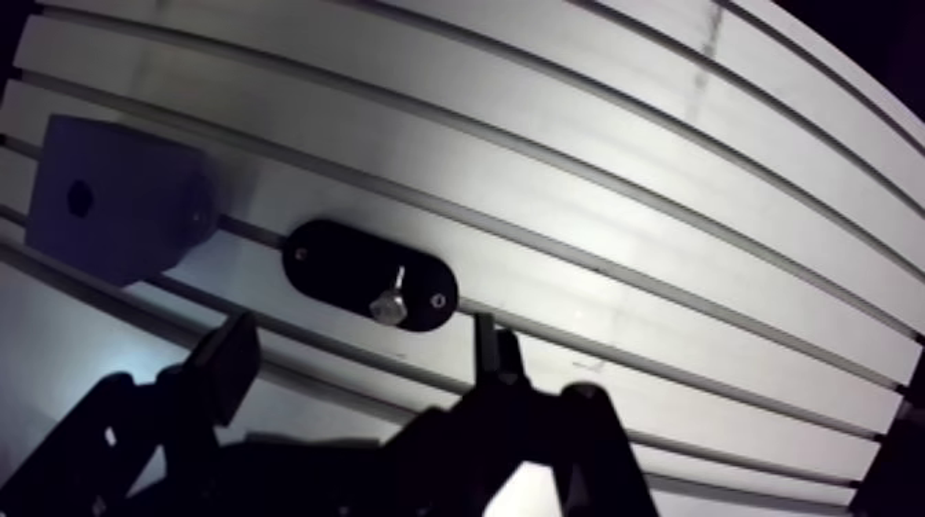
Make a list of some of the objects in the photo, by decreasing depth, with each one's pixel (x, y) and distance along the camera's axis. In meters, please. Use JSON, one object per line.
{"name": "black oval plate", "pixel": [337, 264], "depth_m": 0.291}
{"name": "purple plastic block", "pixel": [120, 205], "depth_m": 0.221}

